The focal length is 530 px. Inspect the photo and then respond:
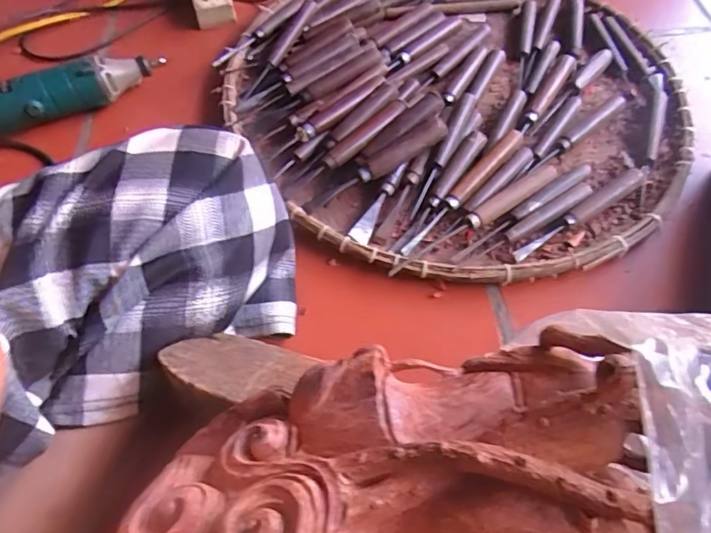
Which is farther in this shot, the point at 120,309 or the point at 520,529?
the point at 120,309

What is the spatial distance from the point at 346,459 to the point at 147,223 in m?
0.218

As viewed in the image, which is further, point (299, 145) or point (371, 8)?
point (371, 8)

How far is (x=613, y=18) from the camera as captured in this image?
637mm

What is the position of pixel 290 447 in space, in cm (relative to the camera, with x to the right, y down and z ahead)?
(-2.9, 8.2, 24.5)

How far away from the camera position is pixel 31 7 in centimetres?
69.3

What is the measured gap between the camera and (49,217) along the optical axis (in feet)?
1.130

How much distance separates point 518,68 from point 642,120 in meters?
0.156

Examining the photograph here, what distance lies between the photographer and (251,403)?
0.882ft

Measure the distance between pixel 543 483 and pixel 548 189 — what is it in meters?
0.383

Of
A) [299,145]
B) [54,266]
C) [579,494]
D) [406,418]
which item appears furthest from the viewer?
[299,145]

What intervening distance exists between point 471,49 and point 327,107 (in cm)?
21.1

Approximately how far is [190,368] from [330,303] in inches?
7.22

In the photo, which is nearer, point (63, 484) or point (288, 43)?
point (63, 484)

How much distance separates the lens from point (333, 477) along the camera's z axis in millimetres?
217

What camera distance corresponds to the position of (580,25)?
2.064 feet

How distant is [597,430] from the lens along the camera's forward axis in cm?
22.8

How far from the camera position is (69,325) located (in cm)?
34.9

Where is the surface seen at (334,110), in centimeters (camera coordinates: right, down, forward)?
(-2.2, -16.7, 55.9)

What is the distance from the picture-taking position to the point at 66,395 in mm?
355

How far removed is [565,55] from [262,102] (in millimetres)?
365

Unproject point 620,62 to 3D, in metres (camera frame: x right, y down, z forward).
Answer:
(0.323, -0.249, 0.610)

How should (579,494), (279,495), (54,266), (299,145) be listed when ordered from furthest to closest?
1. (299,145)
2. (54,266)
3. (279,495)
4. (579,494)
